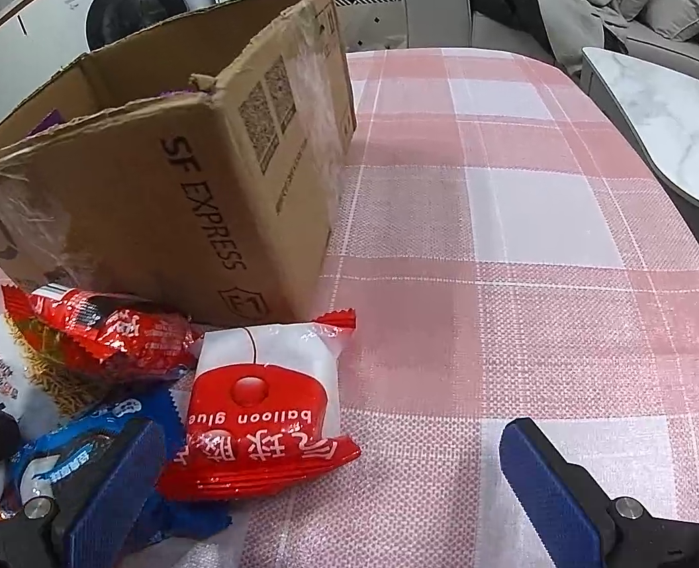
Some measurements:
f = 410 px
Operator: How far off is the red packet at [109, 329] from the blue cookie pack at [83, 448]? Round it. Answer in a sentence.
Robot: The real-world distance between the blue cookie pack at [83, 448] and the red packet at [109, 329] is approximately 5 centimetres.
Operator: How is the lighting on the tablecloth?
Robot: Bright and fairly even
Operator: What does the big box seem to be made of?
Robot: It seems to be made of brown corrugated cardboard.
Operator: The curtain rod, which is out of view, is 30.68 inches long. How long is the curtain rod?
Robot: 30.68 inches
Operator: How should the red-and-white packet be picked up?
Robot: Grip it gently across its sides so the soft packaging isn't crushed or torn.
